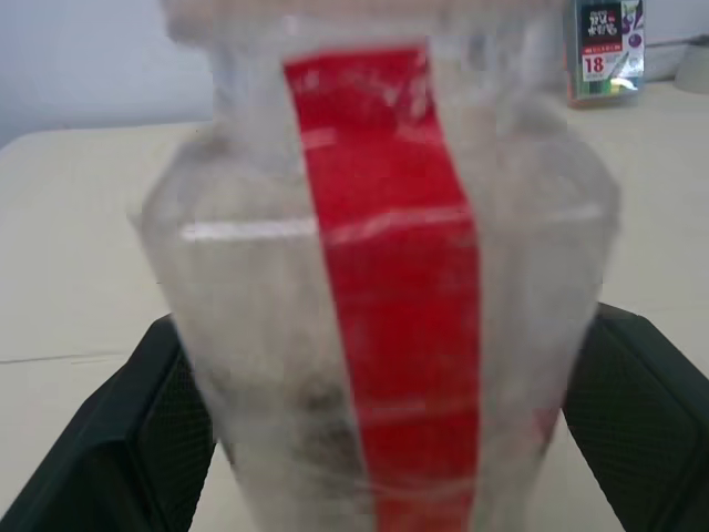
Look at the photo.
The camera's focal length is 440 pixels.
the depth at the point at 576,422 (centimeters)?
8.1 cm
Measured from the camera, is the point at 132,401 farther than the point at 604,67?
No
what depth is the point at 180,508 at
[centimeters]
6.7 cm
So how far away from us is the point at 593,461 in this picture (centimeters)?
7.6 cm
